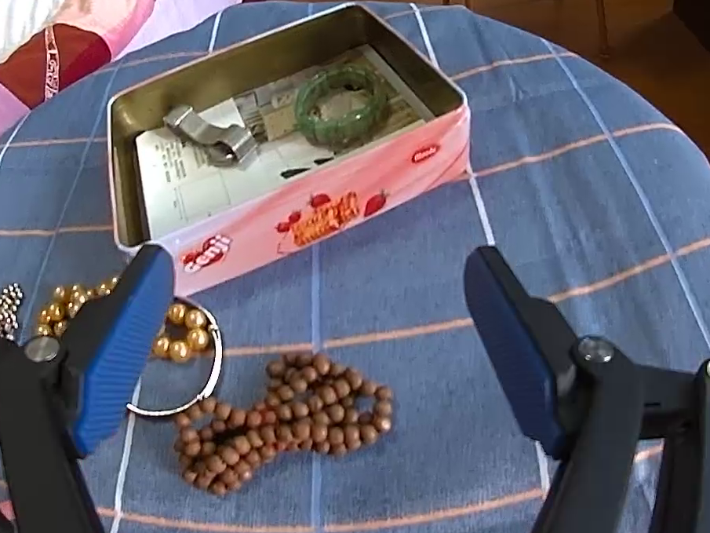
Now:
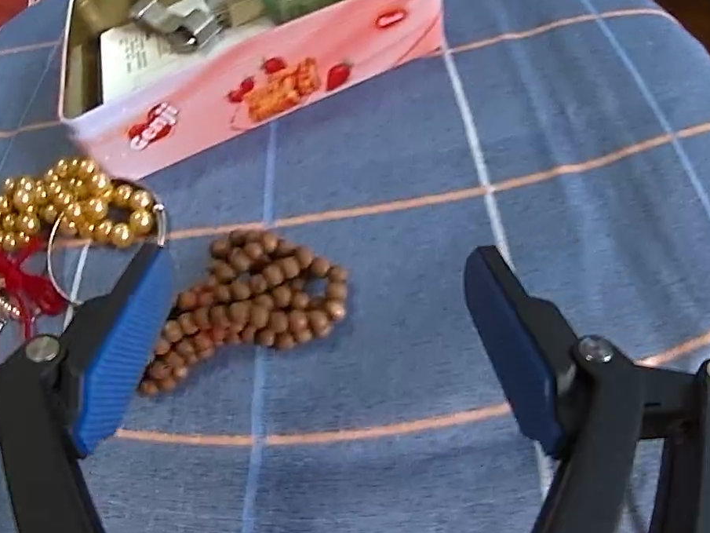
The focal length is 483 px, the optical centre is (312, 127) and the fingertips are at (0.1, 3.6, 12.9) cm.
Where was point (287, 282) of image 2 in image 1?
[340, 400]
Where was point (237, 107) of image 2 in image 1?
[284, 235]
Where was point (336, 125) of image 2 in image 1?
[374, 252]
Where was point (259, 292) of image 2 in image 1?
[316, 410]
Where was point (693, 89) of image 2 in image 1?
[693, 207]
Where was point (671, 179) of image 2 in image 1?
[668, 297]
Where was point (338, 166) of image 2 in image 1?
[378, 292]
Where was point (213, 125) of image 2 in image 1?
[261, 250]
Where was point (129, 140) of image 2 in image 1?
[184, 265]
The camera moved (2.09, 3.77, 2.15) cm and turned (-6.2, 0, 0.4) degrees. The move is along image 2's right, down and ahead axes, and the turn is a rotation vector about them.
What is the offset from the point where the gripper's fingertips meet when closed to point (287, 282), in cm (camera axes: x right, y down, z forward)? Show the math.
Same point in image 1: (340, 400)
Lens distortion: too large to triangulate
Depth ≈ 16.3 cm
Right of the camera ≈ -0.9 cm
Down from the camera ≈ 5.4 cm
From the fingertips = (right, down, depth) - fingertips = (-0.9, 5.4, 16.3) - (0.1, 3.6, 12.9) = (-1.0, 1.8, 3.4) cm
Would closing now pinch that exact spot? no
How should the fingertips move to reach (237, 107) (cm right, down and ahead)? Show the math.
Same point in image 1: (284, 235)
Lens distortion: small
With the camera's turn undone = (284, 235) rotated by (6.2, 0, -0.4) degrees = (285, 181)
Shift in y = 181 - 107 = 74 px
Pixels from centre = 181 - 127 = 54 px
Depth = (focal length * move down - pixels from centre * move ahead) / shift = (483 * 3.77 - 54 * 2.15) / 74 = (1820.91 - 116.1) / 74 = 1704.81 / 74 = 23.0 cm
Right of the camera = (x - centre x) * depth / focal length = (237 - 312) * 23.0 / 483 = -3.6 cm
Down from the camera = (y - centre y) * depth / focal length = (107 - 127) * 23.0 / 483 = -1.0 cm
From the fingertips = (right, down, depth) - fingertips = (-3.6, -1.0, 23.0) - (0.1, 3.6, 12.9) = (-3.7, -4.6, 10.1) cm
Would closing now pinch that exact spot? no
